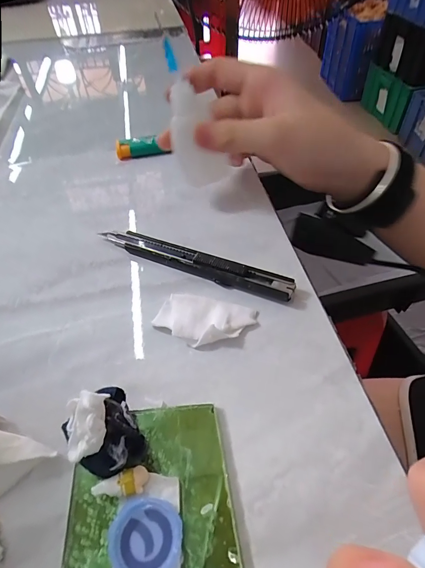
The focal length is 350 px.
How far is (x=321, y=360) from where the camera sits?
0.185 metres

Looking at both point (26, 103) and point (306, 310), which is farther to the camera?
point (26, 103)

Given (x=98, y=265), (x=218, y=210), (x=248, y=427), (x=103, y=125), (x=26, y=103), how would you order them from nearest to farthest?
(x=248, y=427), (x=98, y=265), (x=218, y=210), (x=103, y=125), (x=26, y=103)

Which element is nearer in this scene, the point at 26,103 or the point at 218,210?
the point at 218,210

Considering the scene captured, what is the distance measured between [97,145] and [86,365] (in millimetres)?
238

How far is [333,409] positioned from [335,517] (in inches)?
1.74

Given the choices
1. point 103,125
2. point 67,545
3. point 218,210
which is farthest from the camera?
point 103,125

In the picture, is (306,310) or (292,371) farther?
(306,310)

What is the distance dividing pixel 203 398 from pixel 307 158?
16.6 centimetres

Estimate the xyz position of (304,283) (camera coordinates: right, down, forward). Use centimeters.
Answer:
(5.8, 0.0, 22.1)

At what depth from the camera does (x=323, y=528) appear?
136mm

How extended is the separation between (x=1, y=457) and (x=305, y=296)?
0.569 feet

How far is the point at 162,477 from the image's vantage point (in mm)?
146

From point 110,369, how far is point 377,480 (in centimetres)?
13.5

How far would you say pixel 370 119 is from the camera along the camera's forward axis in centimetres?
169.8

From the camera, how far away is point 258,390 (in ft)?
0.573

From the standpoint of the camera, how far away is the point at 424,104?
146.4cm

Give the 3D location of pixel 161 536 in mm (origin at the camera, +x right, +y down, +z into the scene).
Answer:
(-19, 96, 133)

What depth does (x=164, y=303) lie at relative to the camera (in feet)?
0.696

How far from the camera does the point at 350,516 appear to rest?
0.458ft

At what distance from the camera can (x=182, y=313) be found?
0.203 metres

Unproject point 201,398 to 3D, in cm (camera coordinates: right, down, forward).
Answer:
(-0.5, 5.8, 17.5)

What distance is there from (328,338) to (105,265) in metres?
0.150
